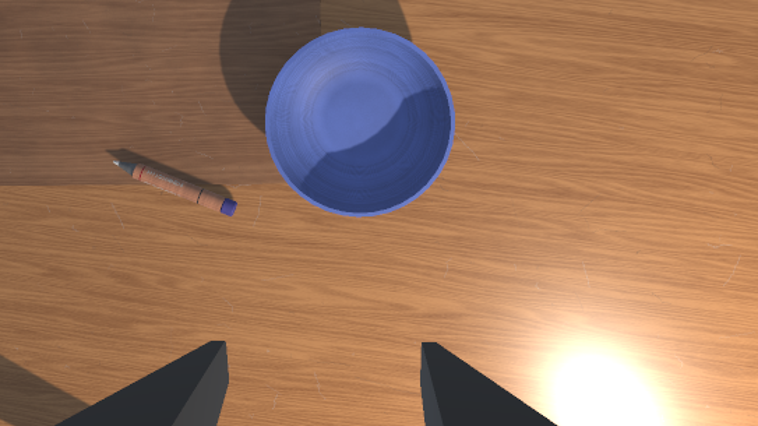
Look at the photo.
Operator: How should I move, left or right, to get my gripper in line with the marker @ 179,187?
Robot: Left.
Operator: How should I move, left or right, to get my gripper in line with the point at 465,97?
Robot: Right.
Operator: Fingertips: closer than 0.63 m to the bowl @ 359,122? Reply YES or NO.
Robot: YES.
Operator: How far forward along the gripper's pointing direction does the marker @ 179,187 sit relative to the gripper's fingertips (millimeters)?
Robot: 319 mm.
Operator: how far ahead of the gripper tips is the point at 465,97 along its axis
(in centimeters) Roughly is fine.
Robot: 33 cm.
